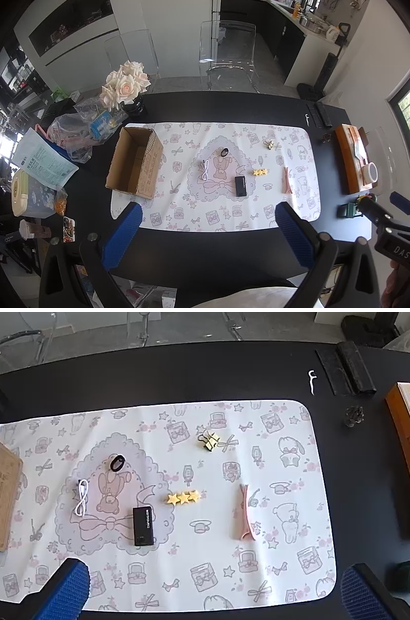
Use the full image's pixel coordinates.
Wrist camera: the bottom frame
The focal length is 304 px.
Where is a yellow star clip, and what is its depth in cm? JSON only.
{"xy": [183, 498], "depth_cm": 53.7}
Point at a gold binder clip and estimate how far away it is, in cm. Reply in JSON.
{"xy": [210, 439], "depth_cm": 57.7}
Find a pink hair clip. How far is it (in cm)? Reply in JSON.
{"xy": [244, 513], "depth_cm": 53.4}
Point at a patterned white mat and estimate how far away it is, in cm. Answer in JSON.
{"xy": [214, 593], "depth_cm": 48.5}
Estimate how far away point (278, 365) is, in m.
0.657
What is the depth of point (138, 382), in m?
0.630
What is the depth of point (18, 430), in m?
0.583
